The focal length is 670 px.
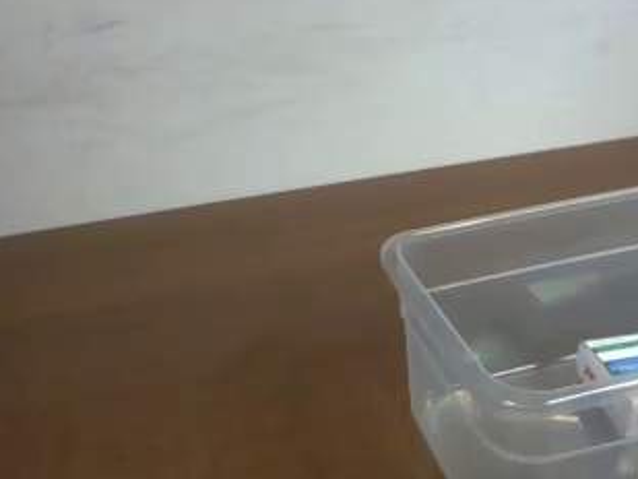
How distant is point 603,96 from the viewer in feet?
2.22

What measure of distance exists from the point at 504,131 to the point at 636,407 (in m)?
0.47

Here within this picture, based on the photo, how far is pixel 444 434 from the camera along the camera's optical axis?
0.991 feet

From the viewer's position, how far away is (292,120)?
62.4 cm

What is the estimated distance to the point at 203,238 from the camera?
1.871 feet

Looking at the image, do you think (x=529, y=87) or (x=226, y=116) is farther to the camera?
(x=529, y=87)

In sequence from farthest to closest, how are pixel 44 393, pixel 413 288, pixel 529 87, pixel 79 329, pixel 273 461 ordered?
pixel 529 87 > pixel 79 329 > pixel 44 393 > pixel 273 461 > pixel 413 288

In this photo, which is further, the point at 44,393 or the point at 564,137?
the point at 564,137

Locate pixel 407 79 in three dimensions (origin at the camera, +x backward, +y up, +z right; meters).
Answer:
(-0.629, 0.148, 0.082)

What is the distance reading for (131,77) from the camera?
58.1cm

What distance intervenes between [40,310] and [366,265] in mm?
243

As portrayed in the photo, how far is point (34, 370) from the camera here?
42.2 centimetres

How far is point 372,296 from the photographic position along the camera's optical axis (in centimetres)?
46.8

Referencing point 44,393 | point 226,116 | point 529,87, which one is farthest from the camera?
point 529,87

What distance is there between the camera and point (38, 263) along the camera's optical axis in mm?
556

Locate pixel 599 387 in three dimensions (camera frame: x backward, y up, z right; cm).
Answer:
(-22.9, -5.1, 9.6)

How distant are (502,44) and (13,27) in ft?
1.41

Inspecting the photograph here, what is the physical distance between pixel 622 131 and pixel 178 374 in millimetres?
530

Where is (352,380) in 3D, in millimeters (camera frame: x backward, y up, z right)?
(-388, -82, 19)

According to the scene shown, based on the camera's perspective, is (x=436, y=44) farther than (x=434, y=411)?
Yes

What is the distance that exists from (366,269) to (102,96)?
278mm

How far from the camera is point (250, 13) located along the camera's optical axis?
22.74 inches

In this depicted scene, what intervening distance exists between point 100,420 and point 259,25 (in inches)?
14.25
